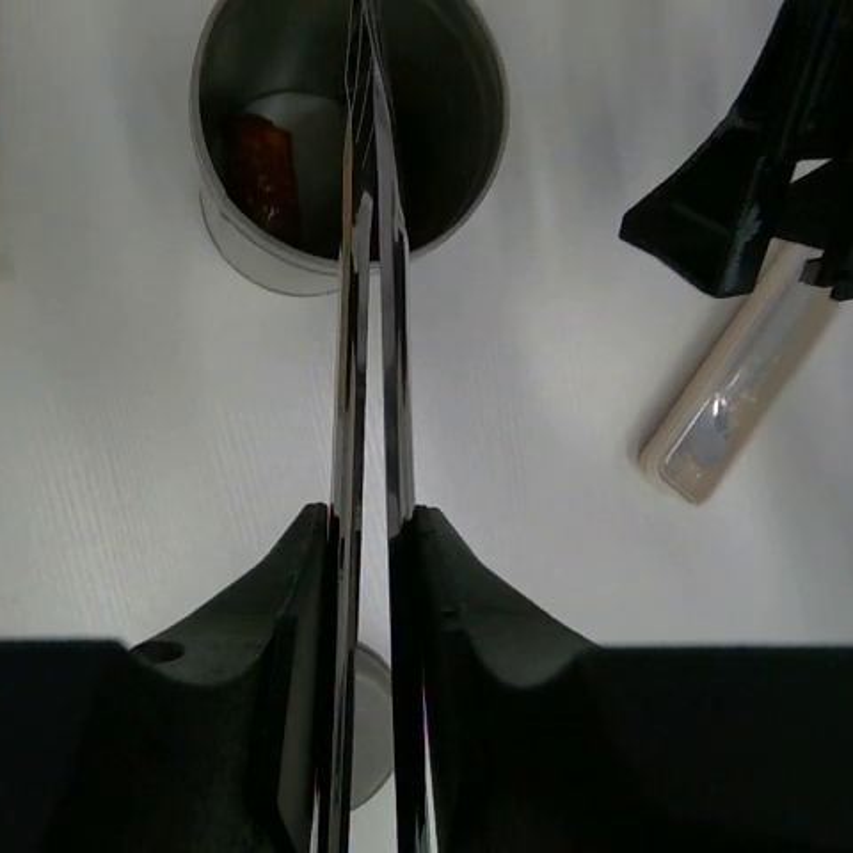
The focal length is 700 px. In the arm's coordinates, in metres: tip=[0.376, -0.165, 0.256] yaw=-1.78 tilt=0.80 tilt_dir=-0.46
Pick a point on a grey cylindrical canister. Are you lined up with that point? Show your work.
Grey cylindrical canister: pixel (441, 96)
Going straight down, the gripper lands at: (272, 423)
Error right in the image ~ 0.053 m
Error up in the image ~ 0.137 m
Image right, in the arm's axes = (cos(yaw), sin(yaw)) = (cos(-1.78), sin(-1.78)) = (-0.208, -0.978)
Image up, in the arm's axes = (-sin(yaw), cos(yaw)) = (0.978, -0.208)
Move = error right * image right + error up * image up = 0.053 * (-0.208, -0.978) + 0.137 * (0.978, -0.208) = (0.123, -0.080) m
Goal = tip + move = (0.376, -0.165) + (0.123, -0.080) = (0.499, -0.245) m
Distance to move = sqrt(0.123**2 + (-0.080)**2) = 0.147 m
Lined up (within 0.02 m)? 0.147 >= 0.02, so no
